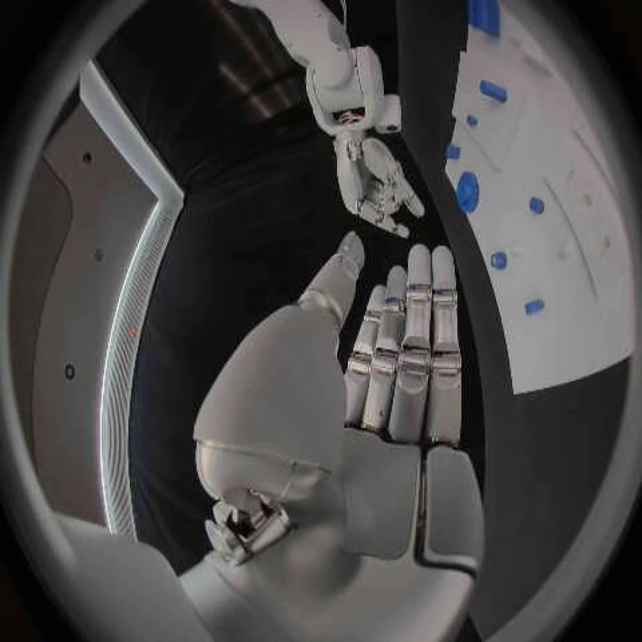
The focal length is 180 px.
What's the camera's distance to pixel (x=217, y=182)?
1209 mm.
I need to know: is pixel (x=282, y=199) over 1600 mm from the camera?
No.
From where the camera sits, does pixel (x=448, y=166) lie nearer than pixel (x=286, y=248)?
Yes.
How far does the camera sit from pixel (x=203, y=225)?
1050 mm.
